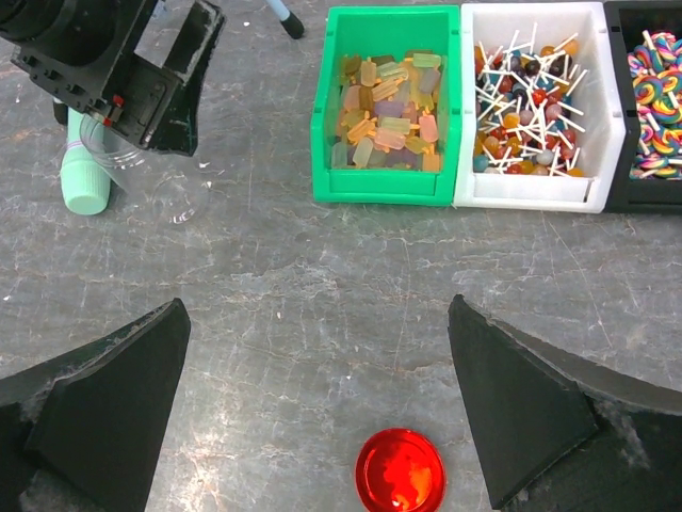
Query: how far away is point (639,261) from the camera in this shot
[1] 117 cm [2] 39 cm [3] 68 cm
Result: [2] 39 cm
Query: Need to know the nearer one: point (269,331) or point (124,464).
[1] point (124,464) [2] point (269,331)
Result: [1] point (124,464)
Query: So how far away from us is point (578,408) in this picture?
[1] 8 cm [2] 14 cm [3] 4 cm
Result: [1] 8 cm
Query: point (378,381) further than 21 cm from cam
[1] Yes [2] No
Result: [1] Yes
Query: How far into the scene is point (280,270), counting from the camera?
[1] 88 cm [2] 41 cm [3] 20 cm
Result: [2] 41 cm
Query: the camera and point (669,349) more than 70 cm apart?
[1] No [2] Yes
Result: [1] No
